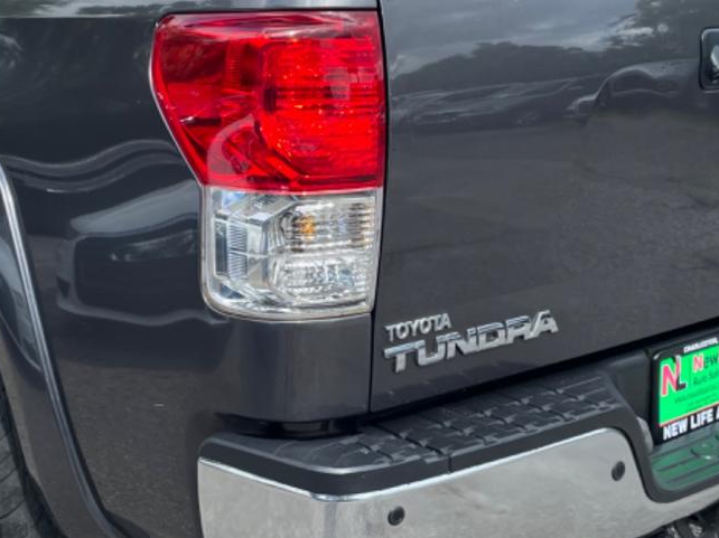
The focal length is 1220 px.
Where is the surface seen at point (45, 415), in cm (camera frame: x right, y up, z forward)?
(-56, -26, 213)

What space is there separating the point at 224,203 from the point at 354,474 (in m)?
0.45

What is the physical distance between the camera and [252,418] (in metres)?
1.90

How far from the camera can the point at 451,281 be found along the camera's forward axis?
200 cm

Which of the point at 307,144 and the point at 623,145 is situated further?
the point at 623,145

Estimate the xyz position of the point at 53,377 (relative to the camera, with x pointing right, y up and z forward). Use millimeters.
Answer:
(-536, -191, 2103)

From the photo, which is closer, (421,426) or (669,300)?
(421,426)

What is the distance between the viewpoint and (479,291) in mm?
2056

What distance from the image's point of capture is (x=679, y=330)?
253 centimetres

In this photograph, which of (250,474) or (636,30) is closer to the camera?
(250,474)

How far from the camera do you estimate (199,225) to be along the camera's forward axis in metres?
1.85

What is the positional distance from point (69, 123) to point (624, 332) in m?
1.10

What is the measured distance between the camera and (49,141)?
2.05 meters

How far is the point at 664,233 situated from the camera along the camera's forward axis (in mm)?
2381

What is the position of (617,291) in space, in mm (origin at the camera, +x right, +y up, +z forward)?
(469, -40, 2321)

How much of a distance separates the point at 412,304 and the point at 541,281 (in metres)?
0.31

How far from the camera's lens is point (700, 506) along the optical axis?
239 cm

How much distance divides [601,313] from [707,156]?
1.25 ft

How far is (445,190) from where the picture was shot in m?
1.96

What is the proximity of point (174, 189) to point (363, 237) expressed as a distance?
30 cm

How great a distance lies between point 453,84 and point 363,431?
1.85 feet
